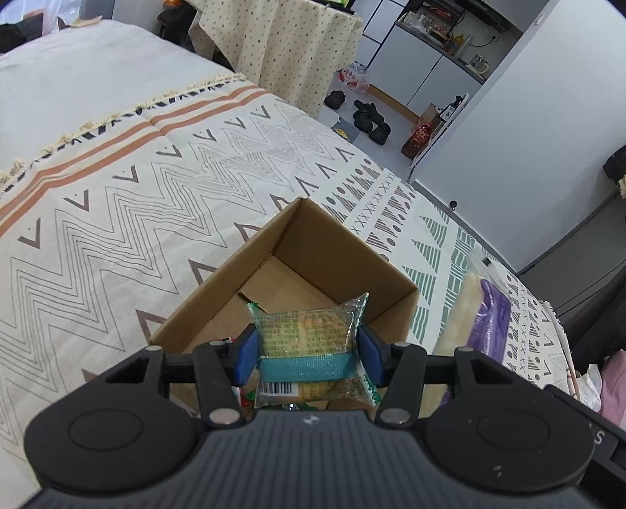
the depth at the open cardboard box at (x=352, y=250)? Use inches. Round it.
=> Looks like 11 in.
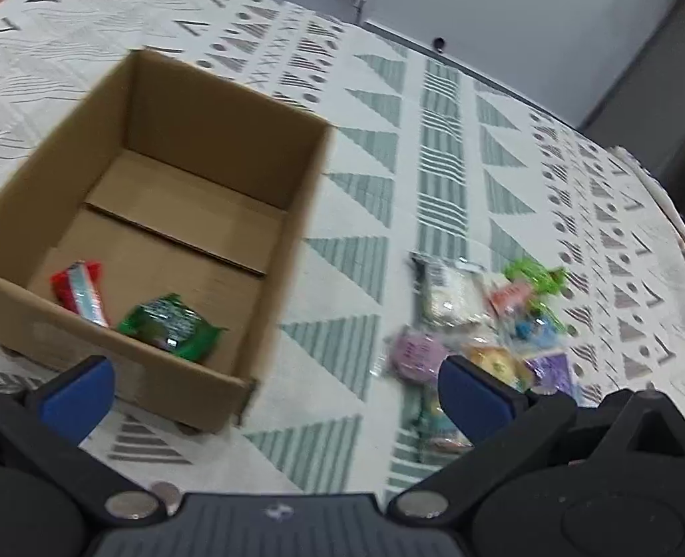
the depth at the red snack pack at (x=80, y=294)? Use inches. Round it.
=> Looks like 10 in.
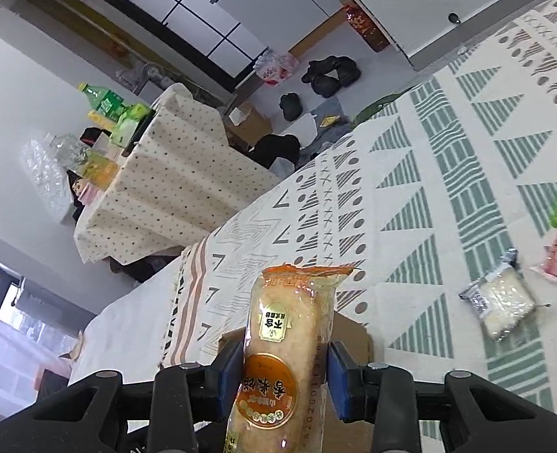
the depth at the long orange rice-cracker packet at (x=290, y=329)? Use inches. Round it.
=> Looks like 5 in.
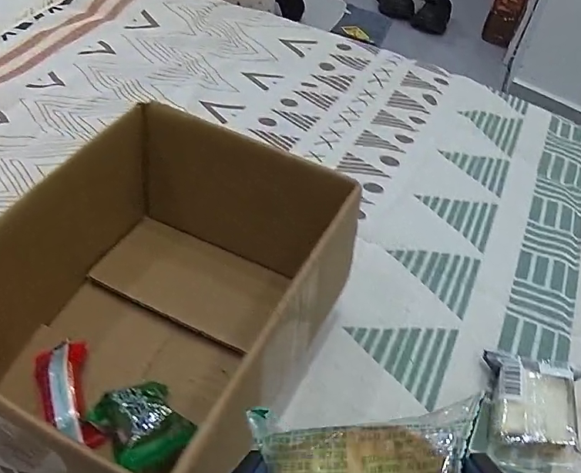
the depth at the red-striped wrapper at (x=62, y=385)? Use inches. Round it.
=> Looks like 11 in.
